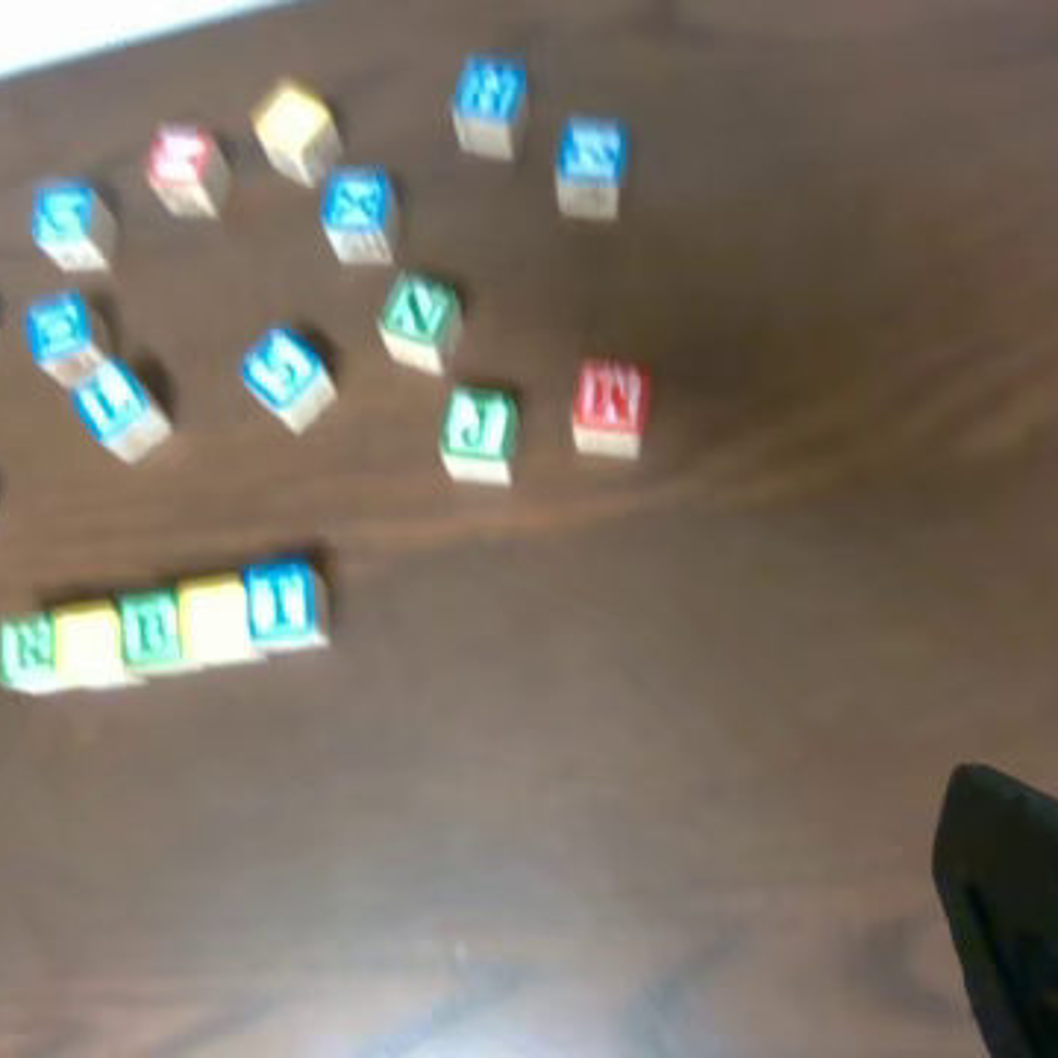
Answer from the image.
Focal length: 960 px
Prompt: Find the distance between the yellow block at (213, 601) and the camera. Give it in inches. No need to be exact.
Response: about 17 inches

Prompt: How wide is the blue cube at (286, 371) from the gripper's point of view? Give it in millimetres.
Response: about 43 millimetres

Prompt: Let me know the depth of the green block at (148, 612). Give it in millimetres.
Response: about 431 millimetres

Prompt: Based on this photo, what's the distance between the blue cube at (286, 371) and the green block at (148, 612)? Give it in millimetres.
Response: about 129 millimetres

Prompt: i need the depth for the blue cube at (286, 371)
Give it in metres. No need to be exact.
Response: about 0.45 metres

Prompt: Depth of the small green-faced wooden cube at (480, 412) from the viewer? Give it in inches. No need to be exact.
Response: about 17 inches

